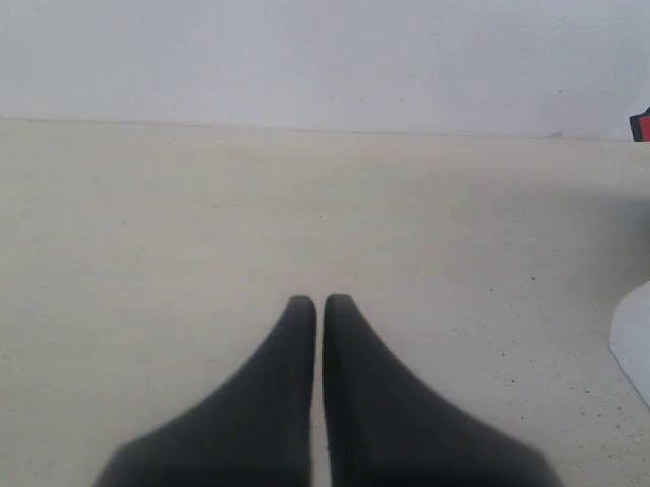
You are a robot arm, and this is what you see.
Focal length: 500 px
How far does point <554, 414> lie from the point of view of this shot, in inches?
10.9 inches.
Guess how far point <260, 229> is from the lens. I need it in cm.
44.2 centimeters.
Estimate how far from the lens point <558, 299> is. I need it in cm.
35.8 centimeters.
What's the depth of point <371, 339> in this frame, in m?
0.092 meters.
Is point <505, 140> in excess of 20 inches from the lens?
Yep.
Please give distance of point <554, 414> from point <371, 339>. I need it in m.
0.235 meters.
